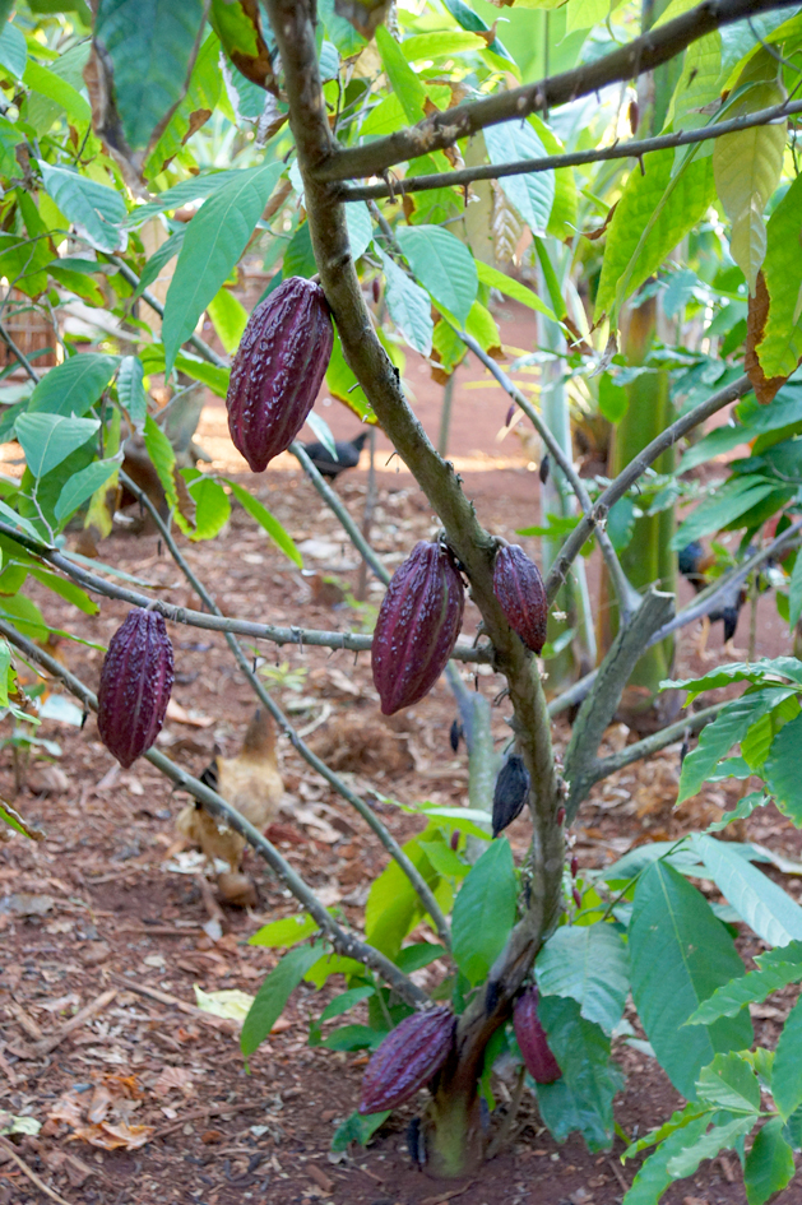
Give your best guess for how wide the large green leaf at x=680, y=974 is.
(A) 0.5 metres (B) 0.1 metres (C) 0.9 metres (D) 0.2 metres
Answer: (B) 0.1 metres
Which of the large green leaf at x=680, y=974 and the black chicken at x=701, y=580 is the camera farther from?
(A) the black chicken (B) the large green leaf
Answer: (A) the black chicken
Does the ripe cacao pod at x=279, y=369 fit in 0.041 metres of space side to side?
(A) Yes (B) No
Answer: (B) No
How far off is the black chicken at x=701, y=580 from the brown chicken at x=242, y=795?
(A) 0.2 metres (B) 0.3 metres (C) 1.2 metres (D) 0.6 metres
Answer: (C) 1.2 metres
